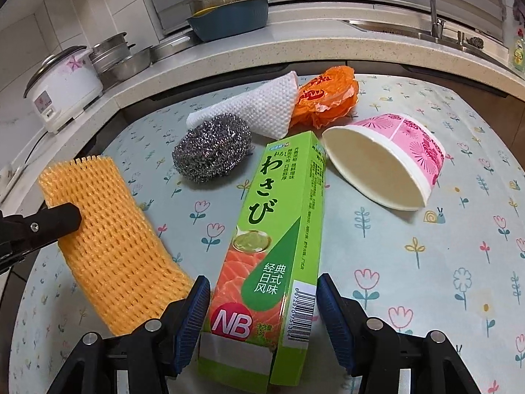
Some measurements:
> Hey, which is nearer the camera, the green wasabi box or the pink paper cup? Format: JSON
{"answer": "green wasabi box"}
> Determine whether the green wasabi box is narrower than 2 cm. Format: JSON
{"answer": false}
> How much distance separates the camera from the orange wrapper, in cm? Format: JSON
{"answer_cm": 19.6}
